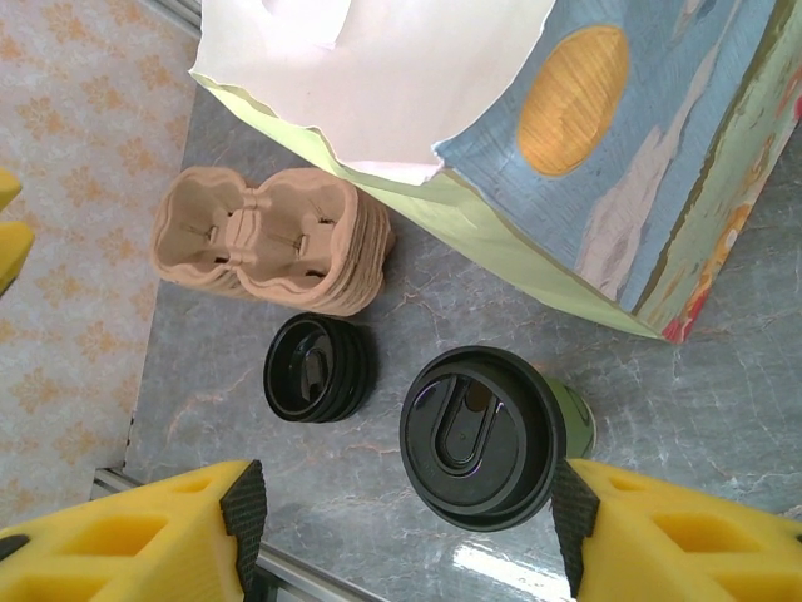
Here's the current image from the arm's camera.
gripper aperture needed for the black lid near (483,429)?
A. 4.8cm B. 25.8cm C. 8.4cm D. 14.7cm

C. 8.4cm

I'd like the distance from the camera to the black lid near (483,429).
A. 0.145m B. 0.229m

B. 0.229m

